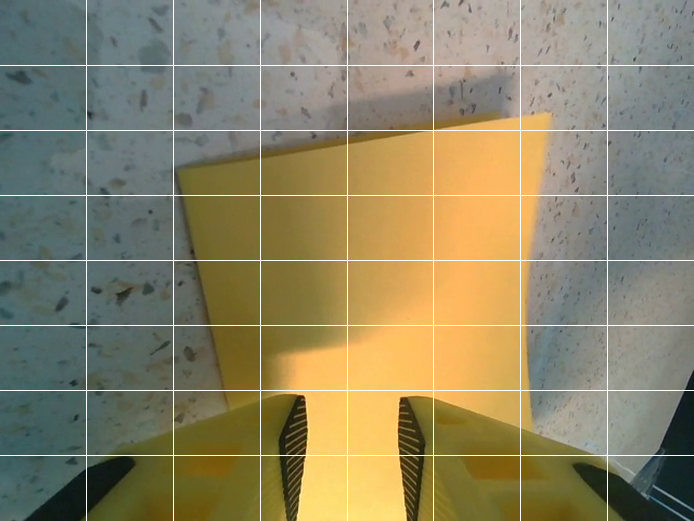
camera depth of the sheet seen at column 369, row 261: 3.3 in
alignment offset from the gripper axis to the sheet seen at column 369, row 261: 0.1 in right, 1.4 in up
